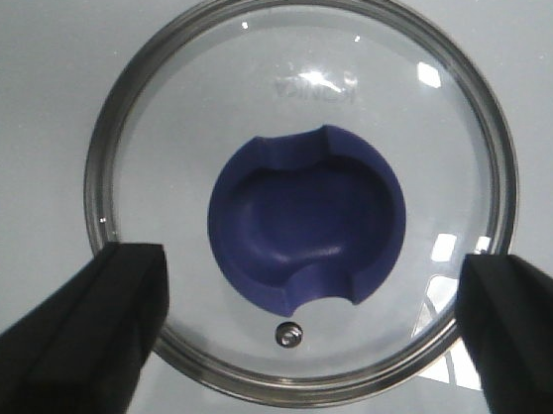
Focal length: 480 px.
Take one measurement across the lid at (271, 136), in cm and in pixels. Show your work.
Real size ~ 18.1 cm
Edge pixels: (192, 8), (416, 371)
Size in pixels = sqrt((416 - 192)**2 + (371 - 8)**2) = 427 px
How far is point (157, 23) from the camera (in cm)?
20.5
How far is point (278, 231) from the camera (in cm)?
15.8
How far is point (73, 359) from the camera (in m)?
0.07
